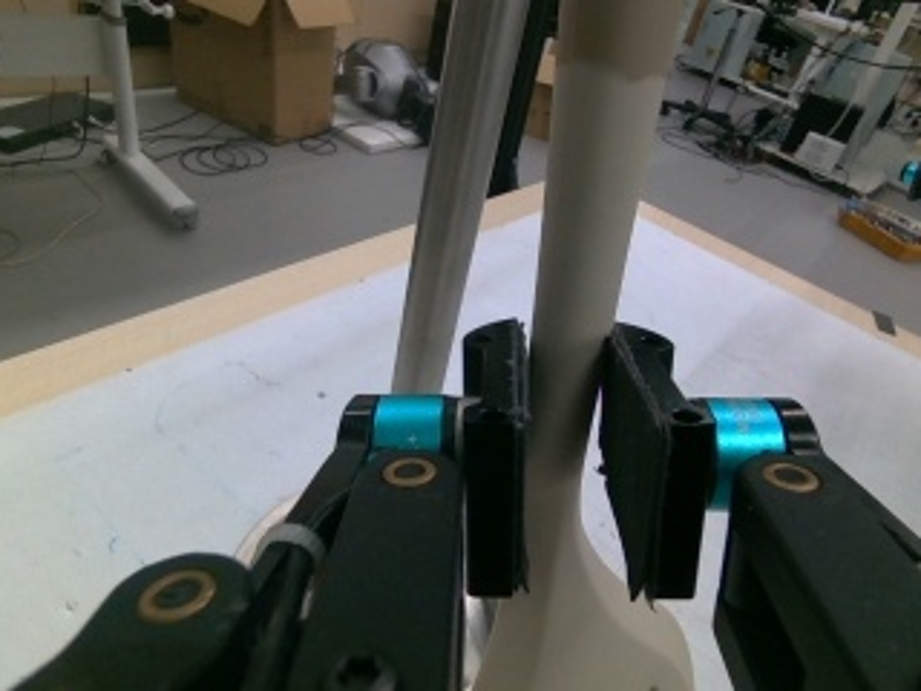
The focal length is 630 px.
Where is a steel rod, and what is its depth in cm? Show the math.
Location: (456, 202)
Edge pixels: (423, 189), (482, 202)
Apparent size = sqrt((482 - 423)**2 + (202 - 189)**2) = 60 px
Physical size ~ 1.7 cm
Distance from the camera = focal length * physical size / apparent size = 630 * 1.7 / 60 = 17.9 cm
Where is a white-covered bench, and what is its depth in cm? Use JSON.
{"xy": [107, 476], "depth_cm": 33.8}
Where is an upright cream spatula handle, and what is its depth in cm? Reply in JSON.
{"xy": [588, 272], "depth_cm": 9.1}
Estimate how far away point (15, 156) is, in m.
1.79
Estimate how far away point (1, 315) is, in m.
1.29
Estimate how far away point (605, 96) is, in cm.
8.3
